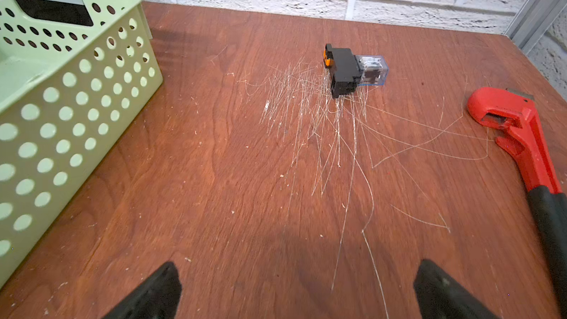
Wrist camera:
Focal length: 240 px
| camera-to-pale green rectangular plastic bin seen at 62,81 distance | 151 millimeters |
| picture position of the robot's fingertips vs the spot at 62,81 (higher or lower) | lower |
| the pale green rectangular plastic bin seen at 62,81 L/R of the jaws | left |
